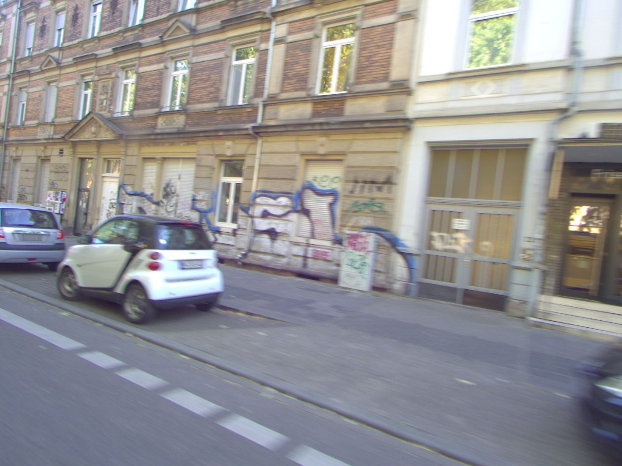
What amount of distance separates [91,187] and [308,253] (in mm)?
11541

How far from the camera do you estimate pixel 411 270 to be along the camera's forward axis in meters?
9.59

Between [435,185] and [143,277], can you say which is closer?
[143,277]

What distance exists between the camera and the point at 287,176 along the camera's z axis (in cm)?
1158

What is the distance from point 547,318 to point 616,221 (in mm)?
2317

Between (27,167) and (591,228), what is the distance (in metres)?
25.3

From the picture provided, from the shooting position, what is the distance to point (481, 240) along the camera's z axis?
9229 millimetres

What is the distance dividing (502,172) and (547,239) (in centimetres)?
177

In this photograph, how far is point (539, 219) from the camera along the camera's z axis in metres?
8.37

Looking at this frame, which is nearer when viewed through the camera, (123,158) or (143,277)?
(143,277)

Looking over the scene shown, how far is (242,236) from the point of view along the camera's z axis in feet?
40.9

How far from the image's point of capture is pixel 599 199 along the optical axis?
8313 mm

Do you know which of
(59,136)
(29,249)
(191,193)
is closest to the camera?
(29,249)

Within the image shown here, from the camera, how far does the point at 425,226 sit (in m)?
9.82

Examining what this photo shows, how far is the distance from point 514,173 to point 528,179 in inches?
16.8

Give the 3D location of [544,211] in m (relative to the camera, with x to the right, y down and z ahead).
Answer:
(4.89, -0.43, 8.25)

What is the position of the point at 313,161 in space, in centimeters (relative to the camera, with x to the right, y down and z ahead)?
(7, -205, 1151)

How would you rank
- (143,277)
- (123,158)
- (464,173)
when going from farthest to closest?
(123,158)
(464,173)
(143,277)

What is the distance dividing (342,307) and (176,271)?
3477 mm

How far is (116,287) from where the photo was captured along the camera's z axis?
19.1 ft

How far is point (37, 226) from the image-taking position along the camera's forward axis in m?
9.47

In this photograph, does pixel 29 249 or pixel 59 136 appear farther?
pixel 59 136

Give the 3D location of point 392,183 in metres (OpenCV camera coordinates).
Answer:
(2.07, -1.21, 9.96)
